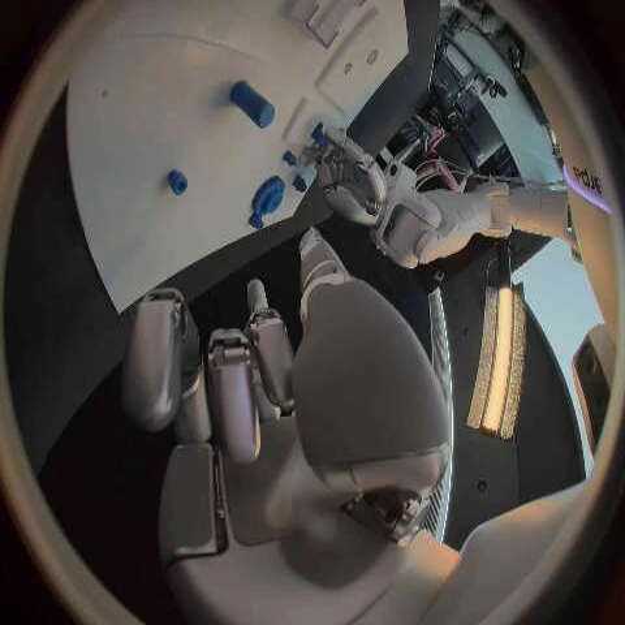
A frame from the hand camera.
I'd like to know how much farther the surface at (435, 307) is than the surface at (296, 136) from where the camera is.
The offset in depth of the surface at (435, 307) relative to the surface at (296, 136) is 189.4 cm.

From the camera's point of view, how much farther is the surface at (429, 300) than the surface at (202, 176)?
Behind the surface at (202, 176), at a greater camera distance, sits the surface at (429, 300), by 215.0 cm.

Estimate depth: the surface at (190, 146).
The camera's distance to the surface at (190, 146) comes out to 9.4 cm.

Check: the surface at (192, 150) nearer than 20 cm to camera? Write 1 for yes and 0 for no.
1

How far into the scene is the surface at (448, 343), counting from the camera?
The surface at (448, 343) is at a depth of 161.9 cm.

Between the surface at (192, 150) and the surface at (429, 300), how far is it?
The distance from the surface at (429, 300) to the surface at (192, 150) is 290.6 cm.

